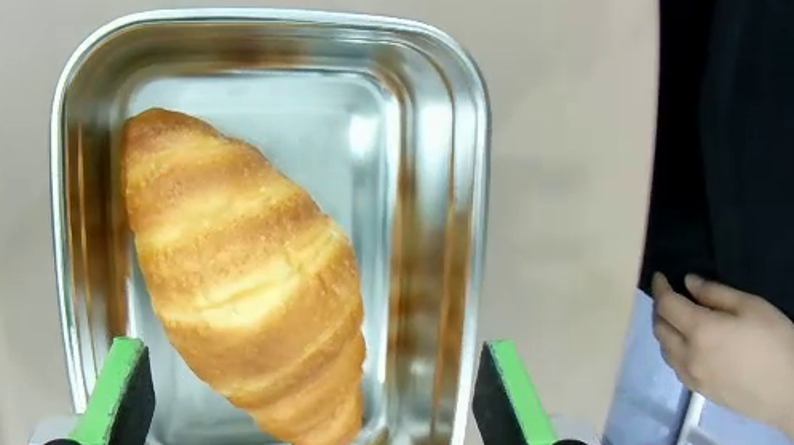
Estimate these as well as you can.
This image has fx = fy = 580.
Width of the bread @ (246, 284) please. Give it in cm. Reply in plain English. In reality, the bread @ (246, 284) is 6.6 cm wide.
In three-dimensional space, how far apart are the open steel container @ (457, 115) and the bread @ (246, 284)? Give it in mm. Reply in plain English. The open steel container @ (457, 115) and the bread @ (246, 284) are 84 mm apart.
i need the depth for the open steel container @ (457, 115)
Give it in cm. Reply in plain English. The open steel container @ (457, 115) has a depth from the camera of 17.8 cm.
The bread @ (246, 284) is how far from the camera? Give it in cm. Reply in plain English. The range from the camera to the bread @ (246, 284) is 16.9 cm.
